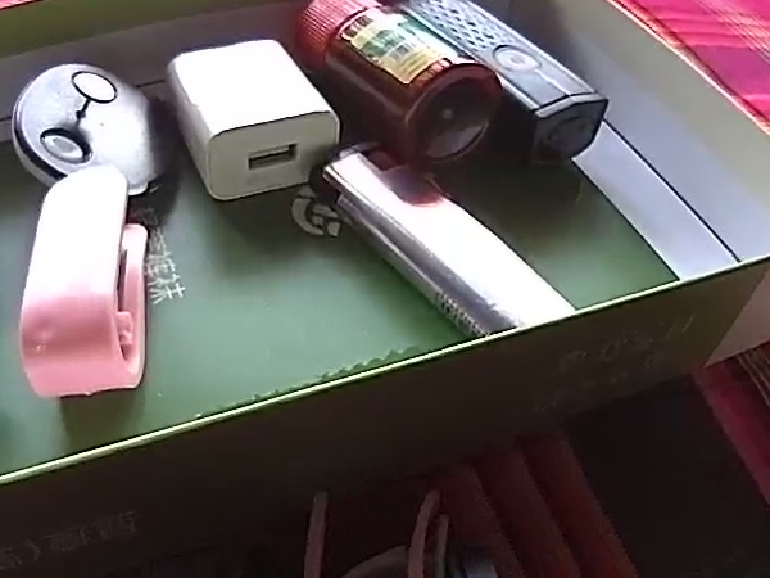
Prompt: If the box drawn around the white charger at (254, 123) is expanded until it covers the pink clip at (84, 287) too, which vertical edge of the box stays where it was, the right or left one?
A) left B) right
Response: B

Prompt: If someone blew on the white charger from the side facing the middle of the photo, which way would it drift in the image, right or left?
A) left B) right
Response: A

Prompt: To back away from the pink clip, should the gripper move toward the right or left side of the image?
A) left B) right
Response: B

